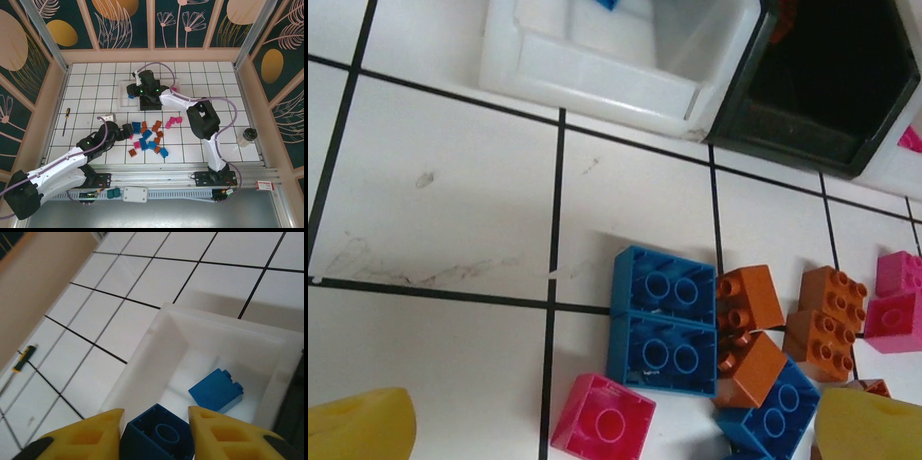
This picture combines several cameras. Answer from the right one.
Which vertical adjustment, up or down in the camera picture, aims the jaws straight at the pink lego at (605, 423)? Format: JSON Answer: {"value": "down"}
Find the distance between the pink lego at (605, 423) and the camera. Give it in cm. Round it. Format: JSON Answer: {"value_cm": 17}
